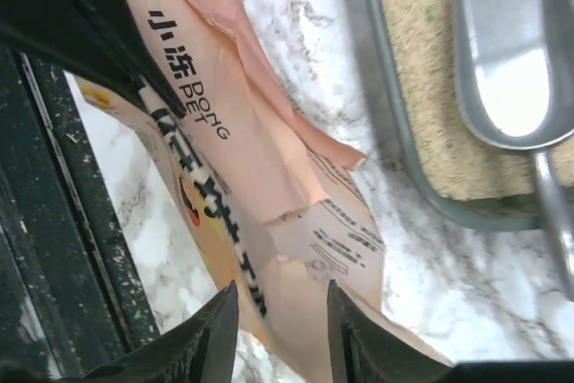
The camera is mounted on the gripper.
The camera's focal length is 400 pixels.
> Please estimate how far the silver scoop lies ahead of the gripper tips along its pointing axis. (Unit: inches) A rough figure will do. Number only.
7
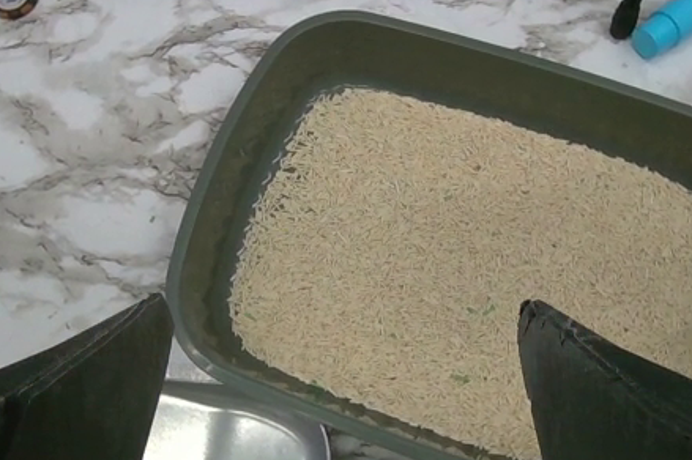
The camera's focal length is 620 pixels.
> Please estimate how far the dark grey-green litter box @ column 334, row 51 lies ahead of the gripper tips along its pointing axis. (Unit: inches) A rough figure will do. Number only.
12
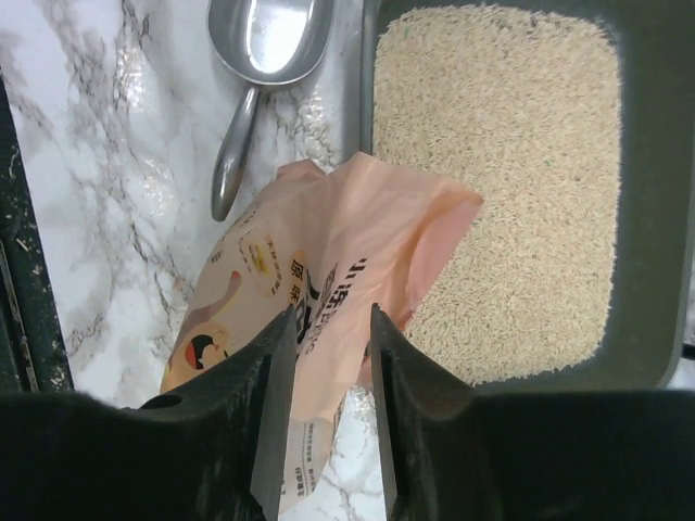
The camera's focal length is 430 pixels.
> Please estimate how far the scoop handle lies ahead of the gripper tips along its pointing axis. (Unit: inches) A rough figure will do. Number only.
6
